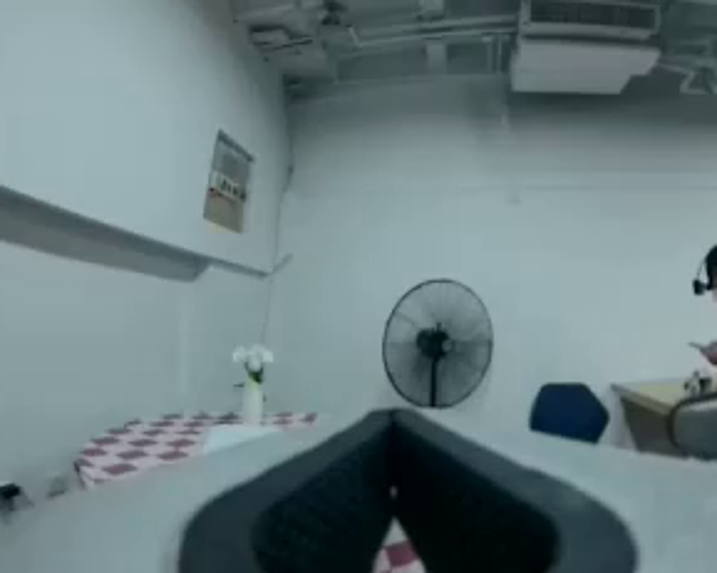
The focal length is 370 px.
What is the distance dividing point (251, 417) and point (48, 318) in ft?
2.914

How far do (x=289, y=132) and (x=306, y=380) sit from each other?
1.902 m

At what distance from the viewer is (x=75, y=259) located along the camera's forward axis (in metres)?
1.360

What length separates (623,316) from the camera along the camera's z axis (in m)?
2.170

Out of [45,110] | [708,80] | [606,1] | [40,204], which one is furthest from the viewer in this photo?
[708,80]

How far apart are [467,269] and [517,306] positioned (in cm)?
40.7

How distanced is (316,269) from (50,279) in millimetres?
1674

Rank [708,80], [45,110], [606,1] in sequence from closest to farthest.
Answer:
[45,110] < [606,1] < [708,80]

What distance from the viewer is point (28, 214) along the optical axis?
3.720 feet

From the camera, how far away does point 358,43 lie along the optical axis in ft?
7.189

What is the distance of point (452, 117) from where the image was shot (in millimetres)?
2539

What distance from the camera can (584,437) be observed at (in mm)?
1760

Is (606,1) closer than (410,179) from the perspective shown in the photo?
Yes

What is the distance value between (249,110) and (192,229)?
3.113ft

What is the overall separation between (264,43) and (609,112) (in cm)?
257.6

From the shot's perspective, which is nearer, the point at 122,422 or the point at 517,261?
the point at 122,422

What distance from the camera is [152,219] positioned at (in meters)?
1.583

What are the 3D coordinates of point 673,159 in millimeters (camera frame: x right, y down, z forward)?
(2332, -870, 2144)

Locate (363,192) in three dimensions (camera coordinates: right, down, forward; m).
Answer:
(0.034, -0.679, 2.639)

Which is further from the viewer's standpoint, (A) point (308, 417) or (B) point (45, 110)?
(A) point (308, 417)

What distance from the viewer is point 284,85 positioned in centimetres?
267.3

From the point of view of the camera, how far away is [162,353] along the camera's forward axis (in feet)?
6.220

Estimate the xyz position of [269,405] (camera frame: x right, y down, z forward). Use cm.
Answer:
(-63.1, 85.1, 262.6)
